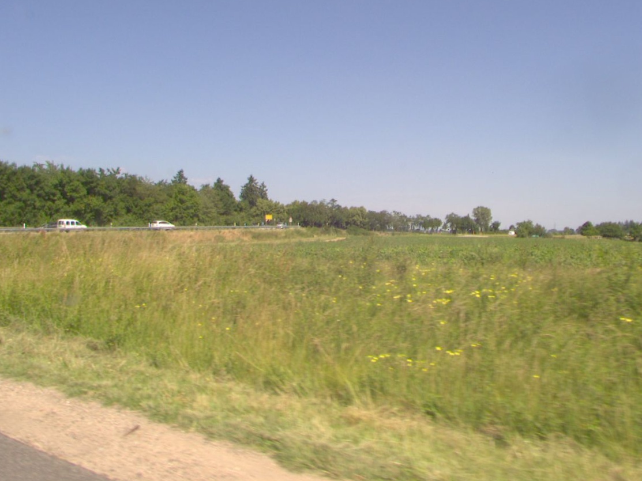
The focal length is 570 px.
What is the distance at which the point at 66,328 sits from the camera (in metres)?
8.40

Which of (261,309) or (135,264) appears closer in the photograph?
(261,309)

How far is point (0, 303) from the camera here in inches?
376

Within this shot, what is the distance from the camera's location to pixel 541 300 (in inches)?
306

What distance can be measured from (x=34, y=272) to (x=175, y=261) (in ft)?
8.94

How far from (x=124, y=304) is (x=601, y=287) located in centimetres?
661

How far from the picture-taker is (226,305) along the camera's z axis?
27.1 ft

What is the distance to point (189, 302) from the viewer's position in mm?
8106

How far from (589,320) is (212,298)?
5371 millimetres

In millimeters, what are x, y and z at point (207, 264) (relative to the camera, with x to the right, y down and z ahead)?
(-1980, 398, 10154)

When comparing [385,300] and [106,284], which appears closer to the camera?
[385,300]

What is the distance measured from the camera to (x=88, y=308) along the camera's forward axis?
9.04 meters

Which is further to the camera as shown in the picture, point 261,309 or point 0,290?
point 0,290

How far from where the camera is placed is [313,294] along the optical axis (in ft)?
30.5

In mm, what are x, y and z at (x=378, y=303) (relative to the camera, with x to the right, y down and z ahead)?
(849, 879, 8283)

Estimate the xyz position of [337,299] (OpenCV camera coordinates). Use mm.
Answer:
(282, 892, 9043)

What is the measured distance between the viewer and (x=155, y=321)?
8058 millimetres

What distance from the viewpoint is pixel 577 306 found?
7.52 metres

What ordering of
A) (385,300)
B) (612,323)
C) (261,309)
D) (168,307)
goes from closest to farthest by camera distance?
(612,323) → (261,309) → (385,300) → (168,307)

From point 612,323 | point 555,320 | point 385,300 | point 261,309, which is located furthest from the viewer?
point 385,300

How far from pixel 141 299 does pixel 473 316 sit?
5.15 m

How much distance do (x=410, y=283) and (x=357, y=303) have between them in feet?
3.28

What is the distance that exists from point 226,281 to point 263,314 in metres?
2.30
